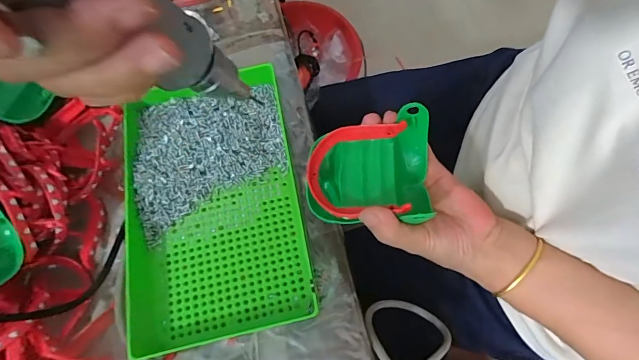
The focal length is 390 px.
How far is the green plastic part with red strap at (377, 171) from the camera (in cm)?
31.5
